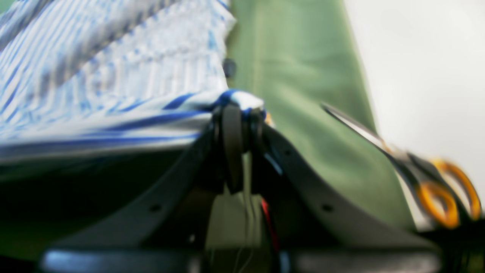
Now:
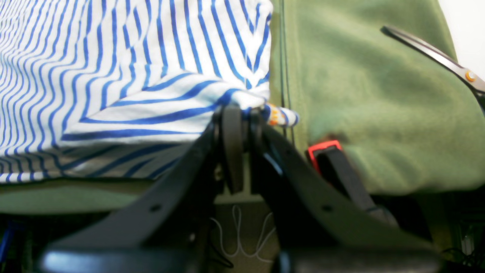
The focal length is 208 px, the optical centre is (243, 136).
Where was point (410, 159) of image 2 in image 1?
hidden
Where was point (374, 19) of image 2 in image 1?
[316, 97]
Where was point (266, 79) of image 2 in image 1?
hidden
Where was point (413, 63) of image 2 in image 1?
[344, 135]
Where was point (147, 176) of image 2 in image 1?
hidden
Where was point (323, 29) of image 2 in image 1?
[277, 102]
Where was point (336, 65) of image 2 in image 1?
[286, 133]
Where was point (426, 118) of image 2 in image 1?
[352, 182]
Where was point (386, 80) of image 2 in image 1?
[324, 148]
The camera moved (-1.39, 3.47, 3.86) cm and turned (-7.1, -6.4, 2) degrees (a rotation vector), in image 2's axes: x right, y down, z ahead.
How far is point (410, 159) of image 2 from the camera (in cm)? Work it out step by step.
Same point in image 1: hidden, so can't triangulate
Depth by eye ≈ 17.8 cm
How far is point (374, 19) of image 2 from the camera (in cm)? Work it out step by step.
Same point in image 1: (316, 97)
Lens distortion: small
Without the rotation = (316, 97) rotated by (7.1, 6.4, -2) degrees = (344, 64)
Shift in y = 64 - 19 = 45 px
Pixels from centre = 64 - 136 = -72 px
Depth = (focal length · move down - pixels from centre · move ahead) / shift = (208 · 3.47 - (-72) · 3.86) / 45 = (721.76 - (-277.92)) / 45 = 999.68 / 45 = 22.2 cm
